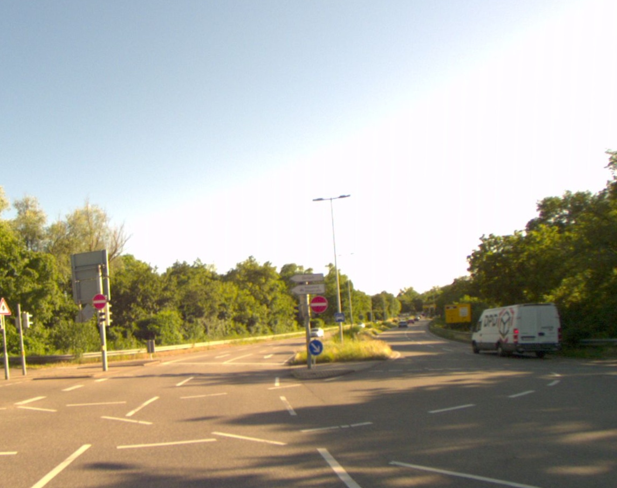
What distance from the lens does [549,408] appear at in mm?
10557

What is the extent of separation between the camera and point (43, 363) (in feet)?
96.0

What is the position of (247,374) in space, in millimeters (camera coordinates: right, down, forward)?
(-2487, 5110, 19004)

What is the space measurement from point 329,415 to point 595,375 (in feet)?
34.1

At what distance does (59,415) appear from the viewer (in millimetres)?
9598

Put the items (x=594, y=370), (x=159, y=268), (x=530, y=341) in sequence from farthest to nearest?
(x=159, y=268), (x=530, y=341), (x=594, y=370)

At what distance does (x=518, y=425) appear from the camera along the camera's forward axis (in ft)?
29.1

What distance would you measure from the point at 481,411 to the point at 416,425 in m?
1.99

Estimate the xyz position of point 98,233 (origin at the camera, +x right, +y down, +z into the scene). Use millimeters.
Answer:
(-23604, -1622, 52364)

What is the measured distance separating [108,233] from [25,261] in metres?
15.0

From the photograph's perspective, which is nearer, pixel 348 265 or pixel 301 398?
pixel 301 398

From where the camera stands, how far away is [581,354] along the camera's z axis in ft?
88.5

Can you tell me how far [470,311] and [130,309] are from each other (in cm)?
4113

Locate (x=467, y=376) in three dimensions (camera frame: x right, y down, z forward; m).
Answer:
(4.76, 4.26, 16.74)

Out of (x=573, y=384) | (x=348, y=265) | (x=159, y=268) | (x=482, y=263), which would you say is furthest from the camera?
(x=348, y=265)

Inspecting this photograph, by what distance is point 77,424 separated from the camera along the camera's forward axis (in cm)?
878

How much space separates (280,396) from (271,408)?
2135 mm

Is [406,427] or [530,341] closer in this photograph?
[406,427]

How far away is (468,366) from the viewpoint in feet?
66.8

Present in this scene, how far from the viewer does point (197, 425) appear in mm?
8967

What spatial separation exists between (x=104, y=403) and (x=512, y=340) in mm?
21148

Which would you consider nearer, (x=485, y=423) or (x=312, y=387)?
(x=485, y=423)

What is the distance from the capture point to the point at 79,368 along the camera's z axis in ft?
81.8
